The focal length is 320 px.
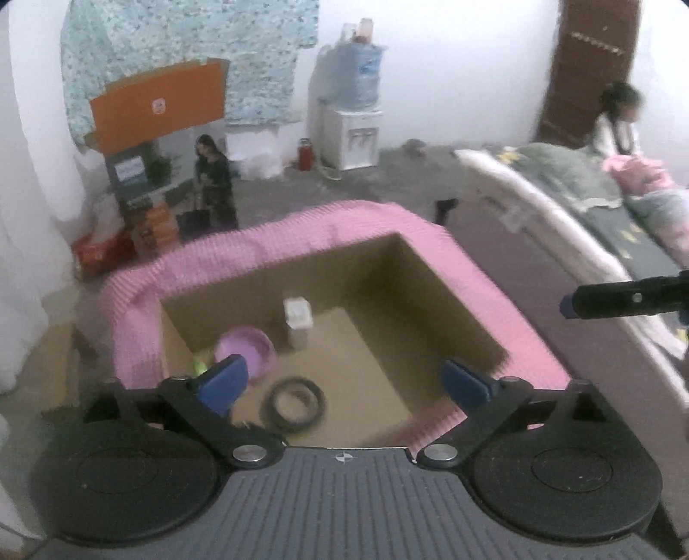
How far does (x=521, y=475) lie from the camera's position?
0.049 m

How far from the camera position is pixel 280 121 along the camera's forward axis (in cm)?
153.0

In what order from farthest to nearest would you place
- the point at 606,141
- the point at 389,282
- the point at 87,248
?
1. the point at 606,141
2. the point at 87,248
3. the point at 389,282

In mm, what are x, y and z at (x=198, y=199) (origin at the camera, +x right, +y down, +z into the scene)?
(-513, -295, 1017)

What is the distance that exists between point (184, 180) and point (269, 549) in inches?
43.84

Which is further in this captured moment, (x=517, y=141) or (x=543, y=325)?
(x=517, y=141)

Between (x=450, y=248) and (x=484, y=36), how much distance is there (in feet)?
6.734

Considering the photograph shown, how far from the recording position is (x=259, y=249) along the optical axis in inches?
19.88

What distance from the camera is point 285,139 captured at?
160.5 cm

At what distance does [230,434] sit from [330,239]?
0.487m

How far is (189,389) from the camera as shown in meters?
0.088

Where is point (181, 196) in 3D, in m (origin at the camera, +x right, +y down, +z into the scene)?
(-0.558, -0.300, 0.970)

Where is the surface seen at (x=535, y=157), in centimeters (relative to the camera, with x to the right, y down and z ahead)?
(52.5, -35.2, 74.0)

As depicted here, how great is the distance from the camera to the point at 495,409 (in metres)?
0.074

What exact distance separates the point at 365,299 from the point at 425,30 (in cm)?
186.0

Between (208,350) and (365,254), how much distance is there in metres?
0.228

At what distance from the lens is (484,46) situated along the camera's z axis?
1621mm

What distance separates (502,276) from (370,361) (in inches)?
20.94

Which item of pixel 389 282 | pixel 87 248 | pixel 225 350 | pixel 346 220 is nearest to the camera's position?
pixel 225 350

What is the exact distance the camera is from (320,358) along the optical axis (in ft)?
1.268

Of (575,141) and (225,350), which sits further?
(575,141)

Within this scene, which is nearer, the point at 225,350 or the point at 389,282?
the point at 225,350

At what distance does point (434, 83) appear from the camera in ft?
5.628
